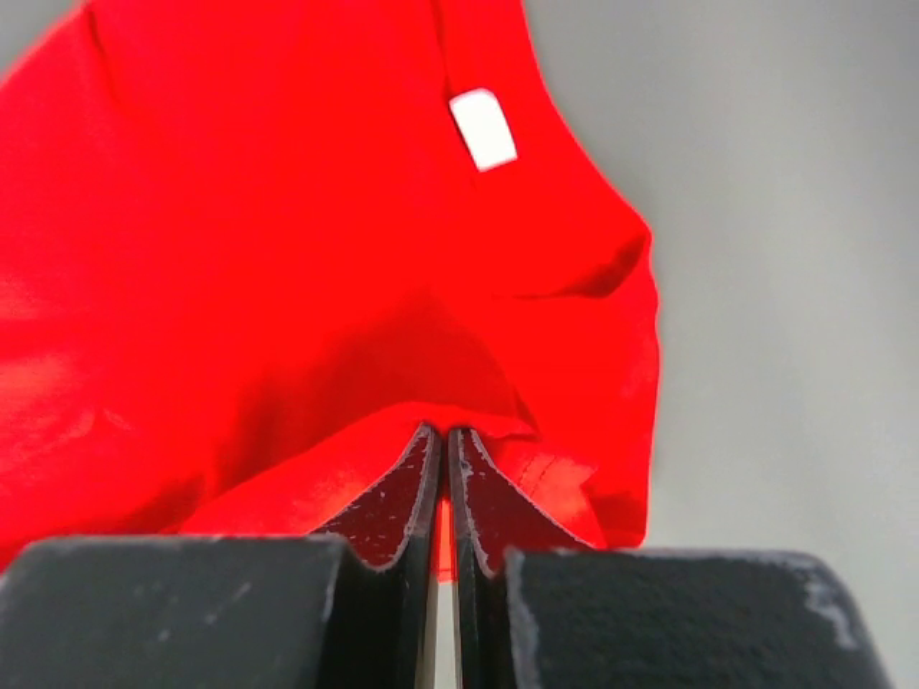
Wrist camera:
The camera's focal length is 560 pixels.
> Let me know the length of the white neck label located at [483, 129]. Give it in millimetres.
About 27 mm.
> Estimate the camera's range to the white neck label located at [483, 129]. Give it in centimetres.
About 20.6 cm.
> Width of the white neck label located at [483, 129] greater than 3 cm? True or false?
False.
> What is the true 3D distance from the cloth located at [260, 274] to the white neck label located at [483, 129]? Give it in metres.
About 0.105 m.
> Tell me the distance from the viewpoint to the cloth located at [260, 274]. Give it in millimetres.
About 228 mm.
